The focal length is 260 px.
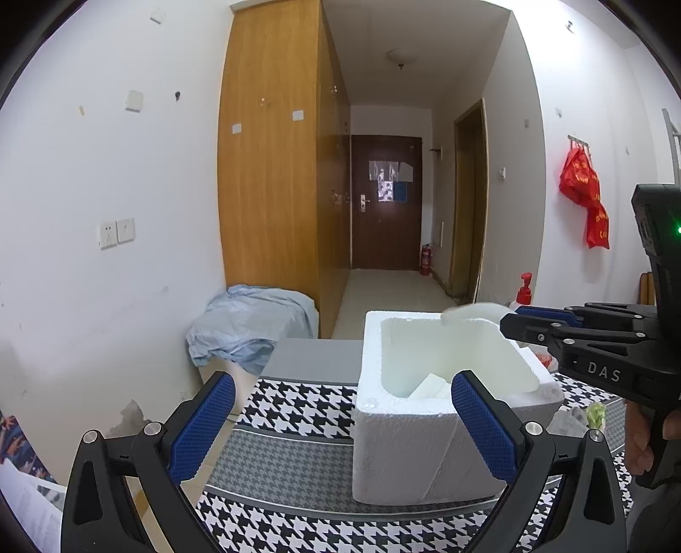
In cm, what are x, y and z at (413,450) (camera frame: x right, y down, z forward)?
(5.3, 11.7, 16.9)

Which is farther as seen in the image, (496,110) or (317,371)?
(496,110)

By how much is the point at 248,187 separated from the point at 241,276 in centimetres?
52.1

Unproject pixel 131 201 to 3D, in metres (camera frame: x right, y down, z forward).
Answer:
(-0.780, -0.347, 0.686)

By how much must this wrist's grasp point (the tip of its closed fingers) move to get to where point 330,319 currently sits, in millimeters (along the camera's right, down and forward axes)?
(-87, 140, 1821)

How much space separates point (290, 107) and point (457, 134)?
195.0 cm

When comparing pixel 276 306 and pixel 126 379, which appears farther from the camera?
pixel 276 306

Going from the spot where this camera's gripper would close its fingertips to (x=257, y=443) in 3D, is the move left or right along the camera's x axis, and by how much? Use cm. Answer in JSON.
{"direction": "left", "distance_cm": 11.4}

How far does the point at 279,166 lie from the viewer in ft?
4.031

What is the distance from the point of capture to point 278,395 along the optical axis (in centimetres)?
39.5

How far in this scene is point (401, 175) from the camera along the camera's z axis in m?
3.402

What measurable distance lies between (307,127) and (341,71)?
1.727 m

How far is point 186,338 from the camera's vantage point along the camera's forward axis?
1.056 m

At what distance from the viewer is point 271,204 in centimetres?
130.6

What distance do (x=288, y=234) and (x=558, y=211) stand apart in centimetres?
153.0

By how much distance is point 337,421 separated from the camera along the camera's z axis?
1.133 ft

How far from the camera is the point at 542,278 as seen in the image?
1177 millimetres

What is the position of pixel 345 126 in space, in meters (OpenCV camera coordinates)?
(0.038, -2.018, 2.648)

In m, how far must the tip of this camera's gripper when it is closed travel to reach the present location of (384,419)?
0.063

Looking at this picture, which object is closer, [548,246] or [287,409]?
[287,409]

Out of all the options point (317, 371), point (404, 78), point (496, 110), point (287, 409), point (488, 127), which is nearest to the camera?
point (287, 409)

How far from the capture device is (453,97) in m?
2.105

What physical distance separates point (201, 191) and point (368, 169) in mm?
2829

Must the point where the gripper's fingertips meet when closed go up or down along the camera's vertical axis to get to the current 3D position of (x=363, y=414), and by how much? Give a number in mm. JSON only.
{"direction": "down", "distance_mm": 44}

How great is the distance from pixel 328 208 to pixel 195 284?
1.007 meters

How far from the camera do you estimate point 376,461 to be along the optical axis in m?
0.178

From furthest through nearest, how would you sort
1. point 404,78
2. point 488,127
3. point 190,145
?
point 404,78
point 488,127
point 190,145
